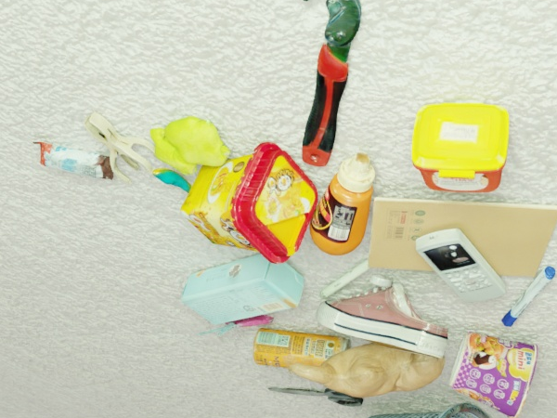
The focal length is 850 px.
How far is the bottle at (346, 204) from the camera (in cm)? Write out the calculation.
Edge pixels: (358, 152), (337, 255)
Real size ≈ 12.1 cm
Size in the image = √((358 − 337)² + (255 − 152)²) = 105 px
Distance = focal length × real size ÷ size in the image = 850 × 12.1 ÷ 105 = 98.0 cm
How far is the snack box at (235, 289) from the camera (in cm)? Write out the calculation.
Edge pixels: (181, 300), (302, 276)
Real size ≈ 17.7 cm
Size in the image = √((302 − 181)² + (300 − 276)²) = 123 px
Distance = focal length × real size ÷ size in the image = 850 × 17.7 ÷ 123 = 122.3 cm
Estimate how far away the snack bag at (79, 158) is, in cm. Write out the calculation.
Edge pixels: (40, 153), (112, 169)
Real size ≈ 9.3 cm
Size in the image = √((112 − 40)² + (169 − 153)²) = 74 px
Distance = focal length × real size ÷ size in the image = 850 × 9.3 ÷ 74 = 106.8 cm
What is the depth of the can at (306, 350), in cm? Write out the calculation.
Edge pixels: (254, 338), (348, 348)
Real size ≈ 14.6 cm
Size in the image = √((348 − 254)² + (348 − 338)²) = 95 px
Distance = focal length × real size ÷ size in the image = 850 × 14.6 ÷ 95 = 130.6 cm
